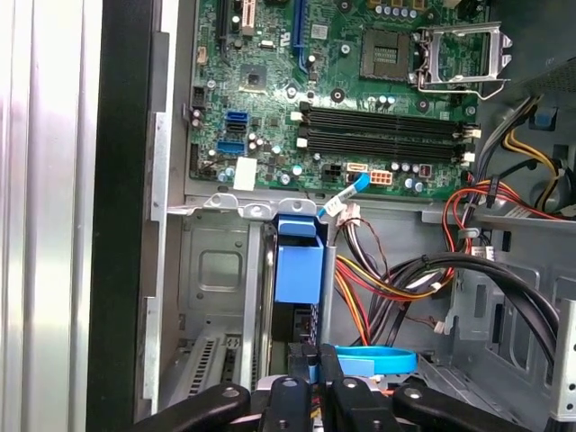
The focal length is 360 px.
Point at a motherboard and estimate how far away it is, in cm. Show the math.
Location: (304, 89)
Edge pixels: (193, 83), (477, 101)
Span in the image = √((477 − 193)² + (101 − 83)²) = 285 px
Physical span ≈ 24.2 cm
Distance from the camera = focal length × physical span ÷ span in the image = 360 × 24.2 ÷ 285 = 30.6 cm
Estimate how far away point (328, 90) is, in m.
0.298
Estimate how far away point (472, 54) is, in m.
0.305
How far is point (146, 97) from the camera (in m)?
0.137
